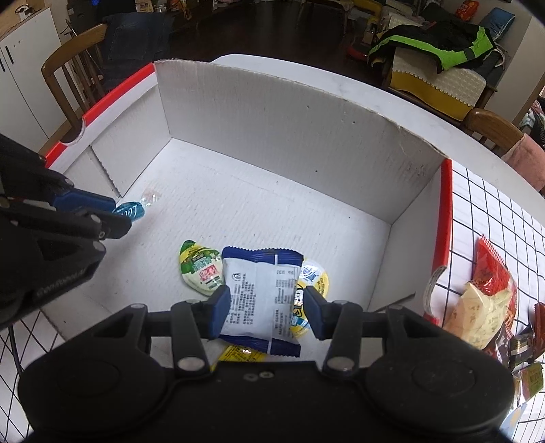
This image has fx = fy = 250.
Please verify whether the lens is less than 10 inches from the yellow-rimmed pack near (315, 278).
Yes

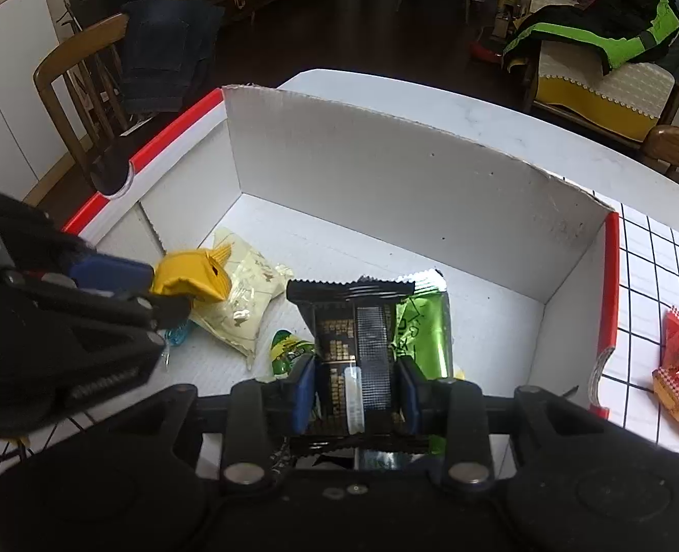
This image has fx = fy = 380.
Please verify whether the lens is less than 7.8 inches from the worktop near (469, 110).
No

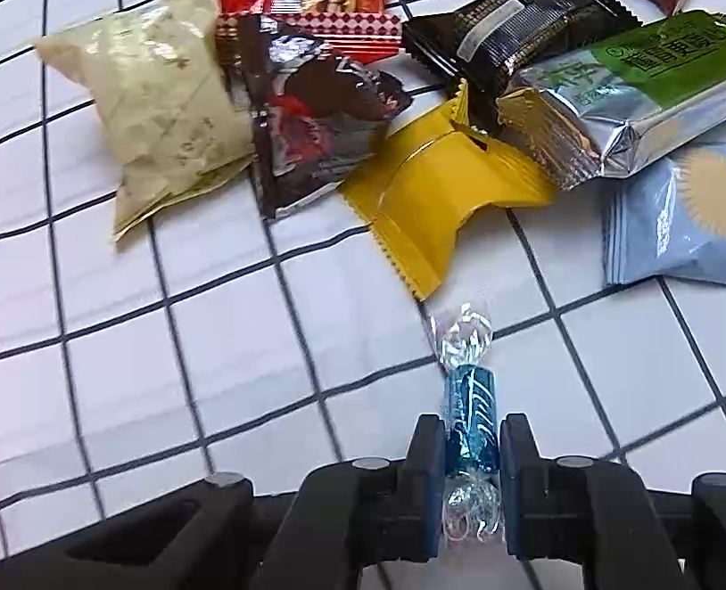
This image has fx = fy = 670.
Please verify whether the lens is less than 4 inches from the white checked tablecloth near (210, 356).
No

